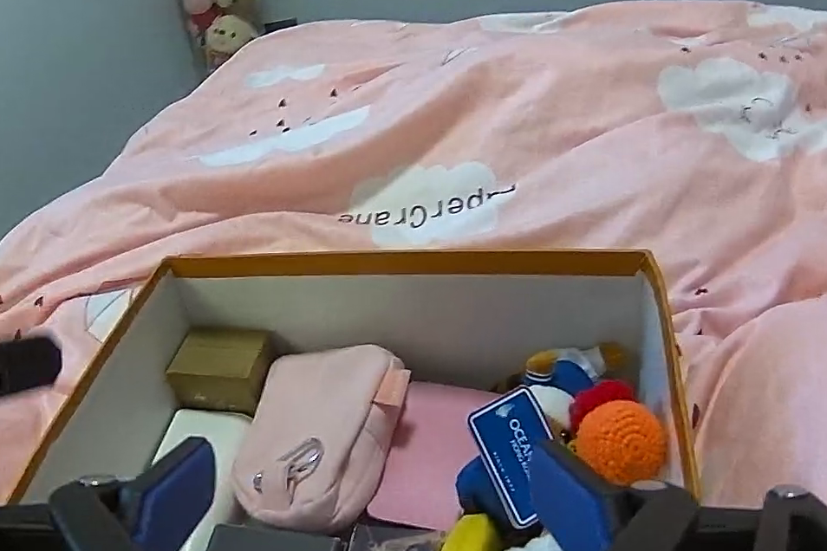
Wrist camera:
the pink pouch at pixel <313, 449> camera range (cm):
34.5
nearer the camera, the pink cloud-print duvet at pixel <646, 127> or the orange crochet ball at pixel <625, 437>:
orange crochet ball
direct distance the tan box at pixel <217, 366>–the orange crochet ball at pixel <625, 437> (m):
0.244
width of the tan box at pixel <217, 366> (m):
0.064
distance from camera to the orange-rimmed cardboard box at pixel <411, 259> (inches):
14.2
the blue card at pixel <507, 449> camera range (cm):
29.1
